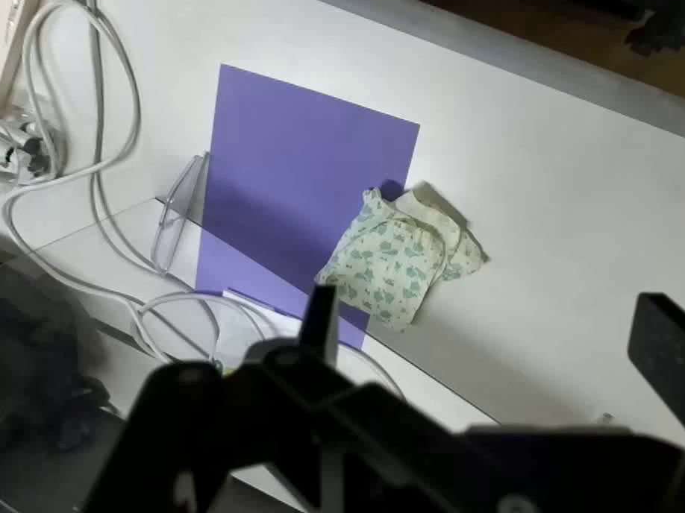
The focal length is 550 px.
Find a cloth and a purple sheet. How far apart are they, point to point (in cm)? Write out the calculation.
Cloth: at (407, 249), depth ≈ 64.9 cm
Purple sheet: at (307, 148), depth ≈ 67.5 cm
Offset across the image ≈ 17.4 cm
Depth offset = 67.5 - 64.9 = 2.6 cm
Distance = √(offset across the image² + depth offset²) = √(17.4² + 2.6²) = 17.6 cm
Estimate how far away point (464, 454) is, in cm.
7.9
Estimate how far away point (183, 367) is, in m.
0.107
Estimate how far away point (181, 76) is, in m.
0.689
